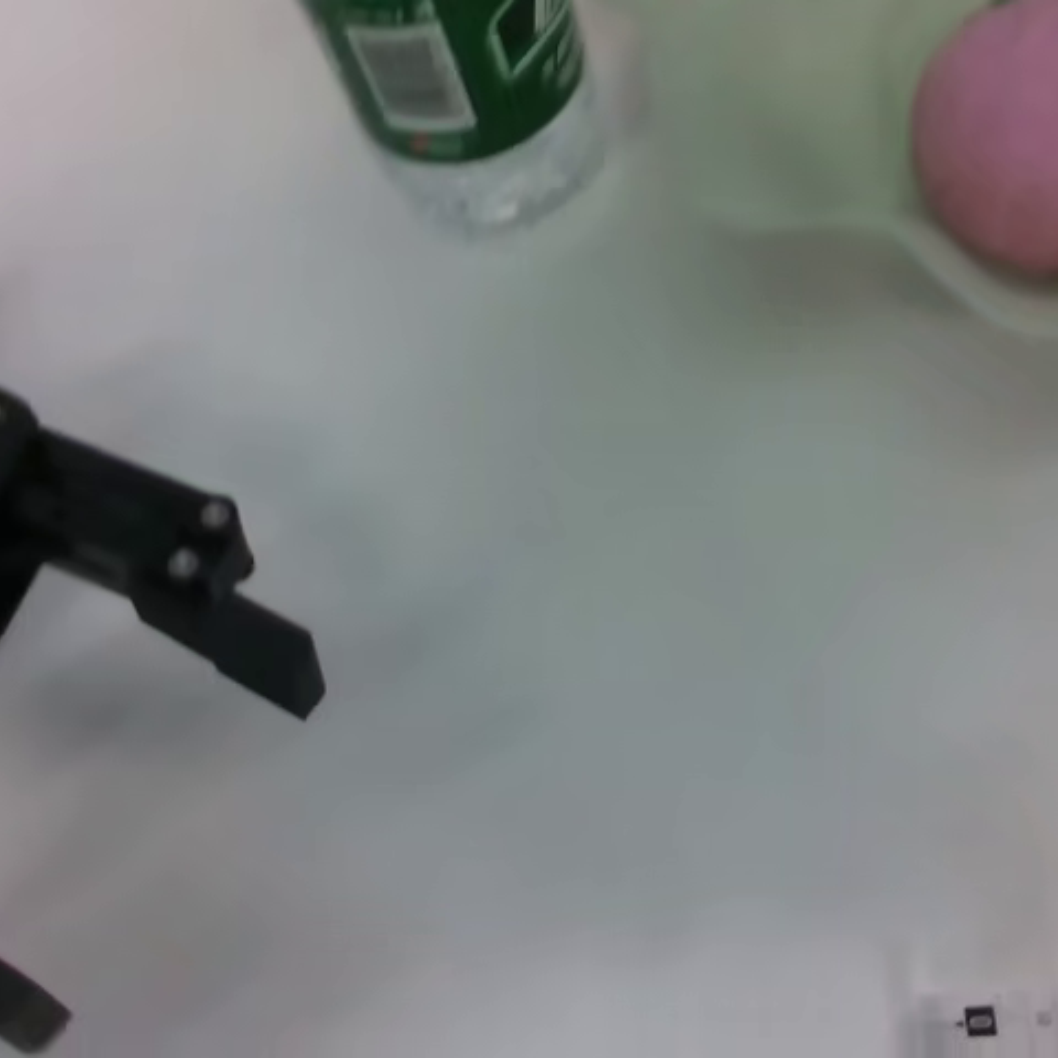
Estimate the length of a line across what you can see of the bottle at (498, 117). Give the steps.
Actual size ≈ 6.0 cm
Endpoints: (360, 117), (598, 117)
Apparent size = 598 − 360 = 238 px
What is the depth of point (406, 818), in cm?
27.9
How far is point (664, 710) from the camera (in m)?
0.280
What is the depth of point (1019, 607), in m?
0.277
